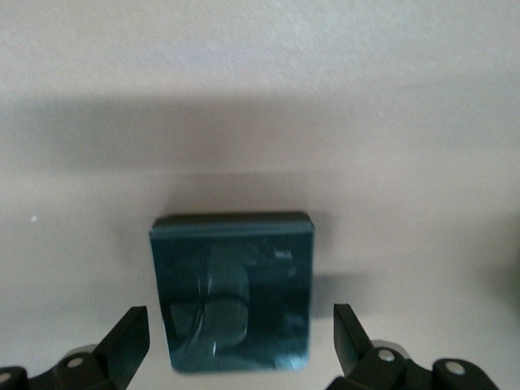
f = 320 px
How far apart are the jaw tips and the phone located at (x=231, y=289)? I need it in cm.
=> The fingertips are 2.9 cm from the phone located at (x=231, y=289).
